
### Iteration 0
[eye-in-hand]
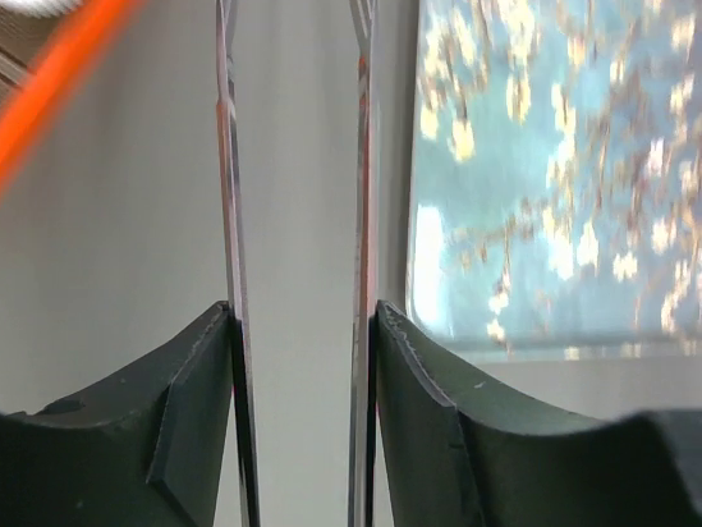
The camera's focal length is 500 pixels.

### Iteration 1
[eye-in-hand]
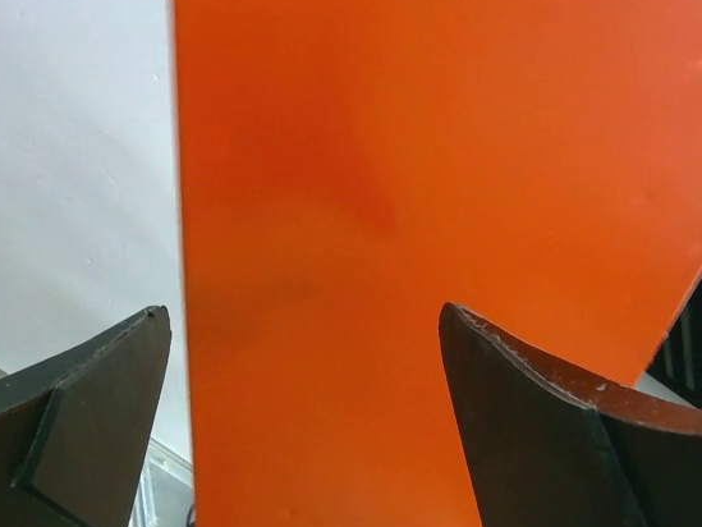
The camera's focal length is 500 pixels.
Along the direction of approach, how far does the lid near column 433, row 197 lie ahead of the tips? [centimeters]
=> Roughly 3.0 cm ahead of the tips.
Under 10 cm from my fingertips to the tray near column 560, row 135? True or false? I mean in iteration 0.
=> False
